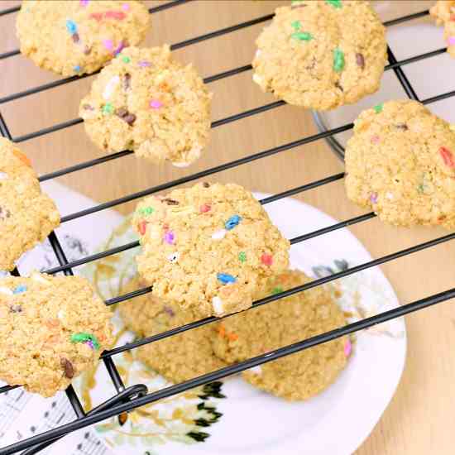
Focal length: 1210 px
Please tell me the depth of the green sprinkle near column 85, row 339 as seen from the camera. (Unit: millimetres) Answer: 450 millimeters
Tell which is farther away: the point at column 236, row 172 or the cookie near column 208, row 247. Answer: The point at column 236, row 172
Check: the point at column 366, row 286 nearer than 1000 millimeters to camera? Reply YES or NO. Answer: YES
Estimate the distance from the camera to the point at column 28, row 44. (Unit: millimetres) Answer: 521 millimeters
Range to the point at column 194, row 147? (Unit: millimetres) Answer: 504 millimeters
